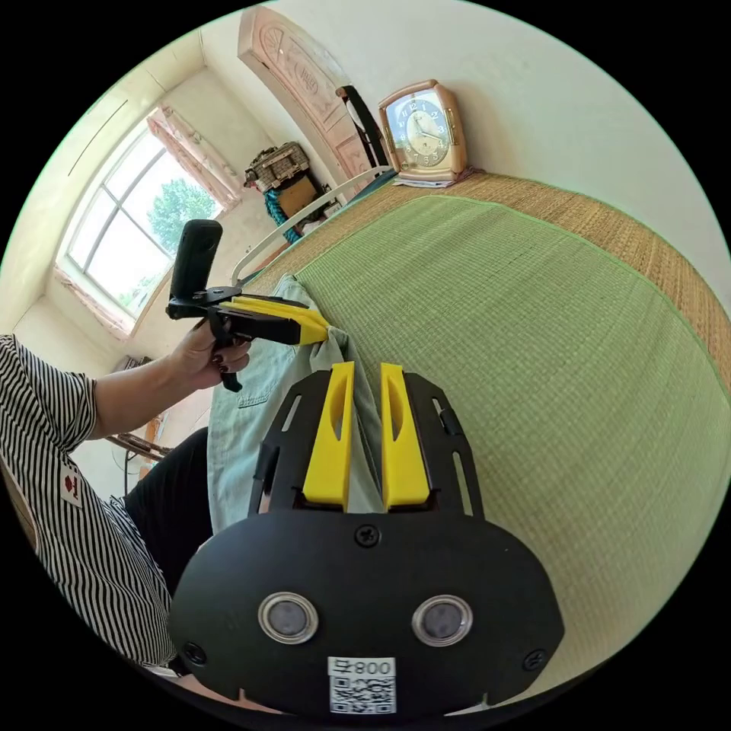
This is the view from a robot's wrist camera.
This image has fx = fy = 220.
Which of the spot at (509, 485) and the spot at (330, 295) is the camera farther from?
Probably the spot at (330, 295).
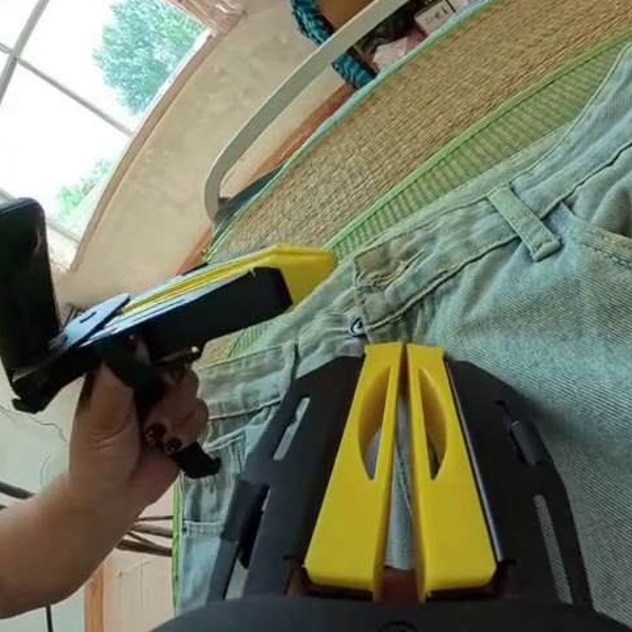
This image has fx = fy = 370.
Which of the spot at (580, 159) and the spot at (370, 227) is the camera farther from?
Probably the spot at (370, 227).
